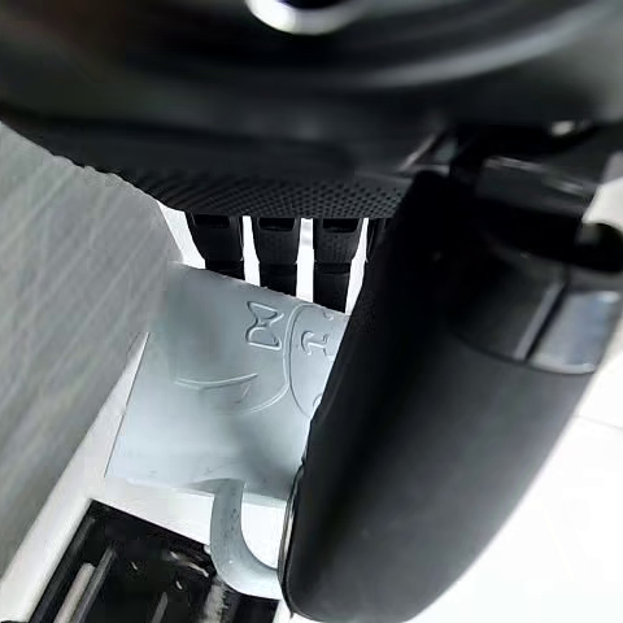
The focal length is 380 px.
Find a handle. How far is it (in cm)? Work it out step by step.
Location: (230, 537)
Opposite edges: (215, 492), (255, 596)
Span in the image = √((255 - 215)² + (596 - 492)²) = 111 px
Actual span ≈ 2.7 cm
Depth = focal length · actual span / span in the image = 380 · 2.7 / 111 = 9.2 cm
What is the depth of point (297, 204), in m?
0.084
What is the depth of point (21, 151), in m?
0.769
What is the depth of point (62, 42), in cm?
4.0
